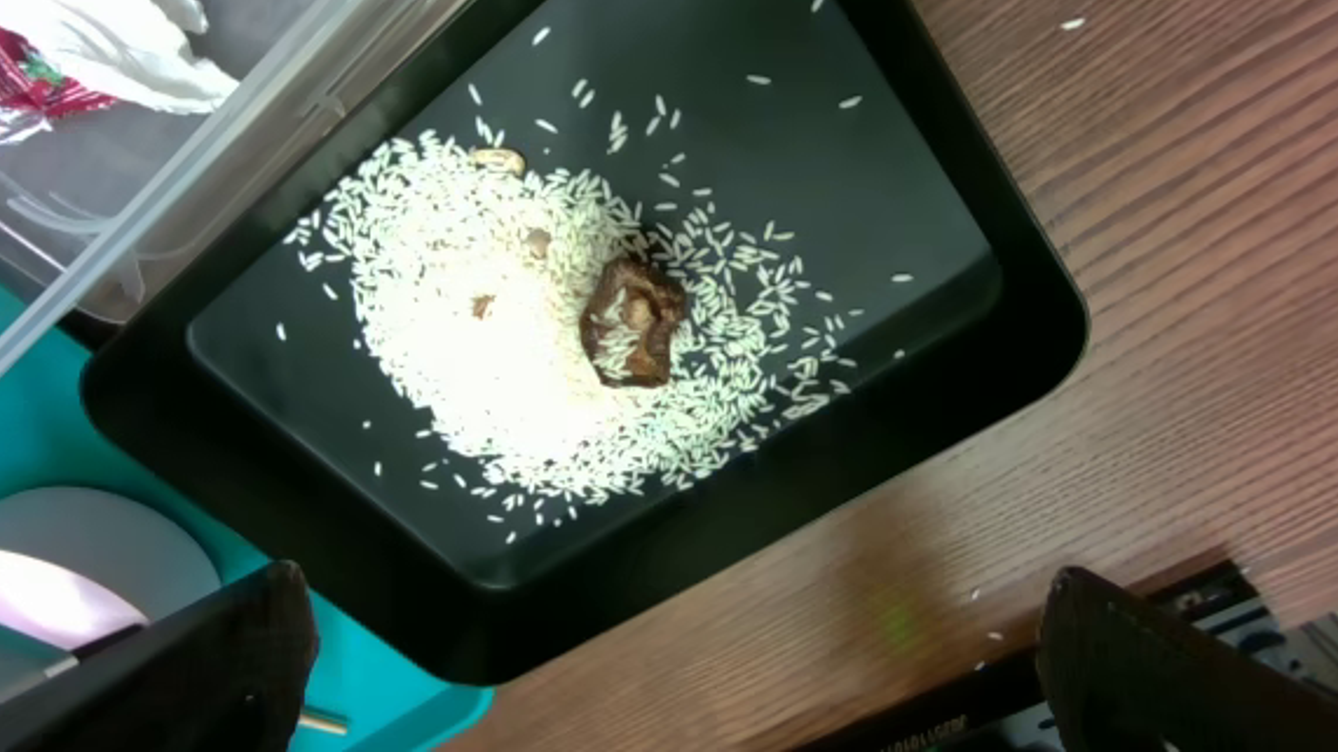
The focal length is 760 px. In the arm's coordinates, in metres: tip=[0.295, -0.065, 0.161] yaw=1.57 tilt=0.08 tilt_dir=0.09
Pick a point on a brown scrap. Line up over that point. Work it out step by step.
Brown scrap: pixel (631, 319)
Spot straight below the gripper: (672, 184)
Gap right in the picture: about -0.013 m
Gap up in the picture: about -0.037 m
Picture right, in the arm's axes = (cos(yaw), sin(yaw)) = (cos(1.57), sin(1.57)) = (0.001, 1.000)
Picture up, in the arm's axes = (-sin(yaw), cos(yaw)) = (-1.000, 0.001)
Move = gap right * picture right + gap up * picture up = -0.013 * (0.001, 1.000) + (-0.037) * (-1.000, 0.001) = (0.037, -0.013) m
Goal = tip + move = (0.295, -0.065) + (0.037, -0.013) = (0.332, -0.078) m
Distance to move = sqrt(0.037^2 + (-0.013)^2) = 0.039 m
Lined up before the move (within 0.02 m)? 0.039 >= 0.02, so no
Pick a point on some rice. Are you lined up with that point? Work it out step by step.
Rice: pixel (516, 378)
Spot straight below the gripper: (672, 184)
Gap right in the picture: about -0.056 m
Gap up in the picture: about -0.071 m
Picture right, in the arm's axes = (cos(yaw), sin(yaw)) = (cos(1.57), sin(1.57)) = (0.001, 1.000)
Picture up, in the arm's axes = (-sin(yaw), cos(yaw)) = (-1.000, 0.001)
Move = gap right * picture right + gap up * picture up = -0.056 * (0.001, 1.000) + (-0.071) * (-1.000, 0.001) = (0.071, -0.056) m
Goal = tip + move = (0.295, -0.065) + (0.071, -0.056) = (0.366, -0.121) m
Distance to move = sqrt(0.071^2 + (-0.056)^2) = 0.090 m
Lined up (within 0.02 m)? 0.090 >= 0.02, so no
